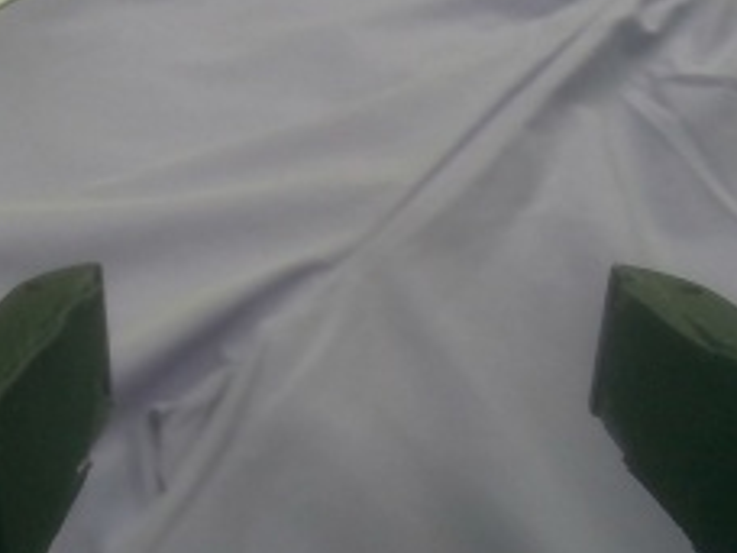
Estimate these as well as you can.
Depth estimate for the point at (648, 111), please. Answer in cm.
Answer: 22.2
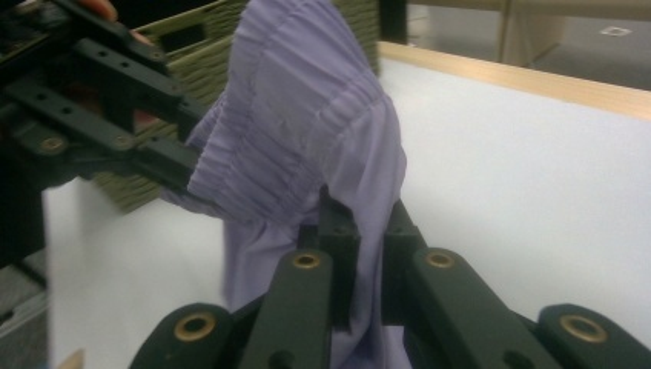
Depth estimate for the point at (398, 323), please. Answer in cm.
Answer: 7.8
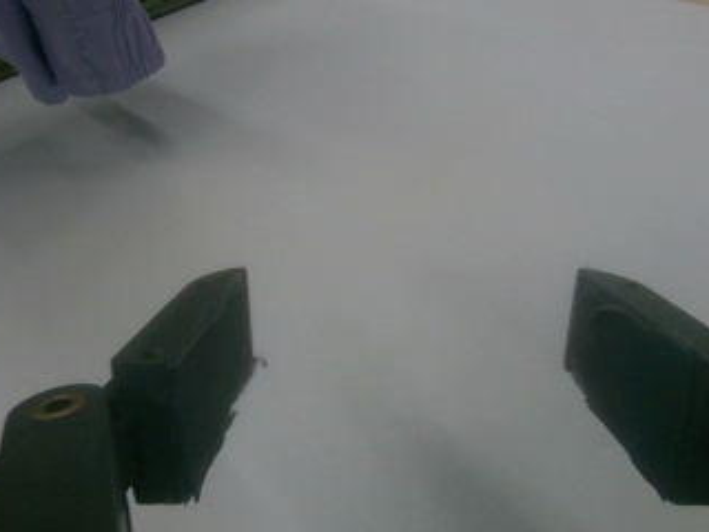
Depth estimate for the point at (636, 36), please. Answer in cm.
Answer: 30.7
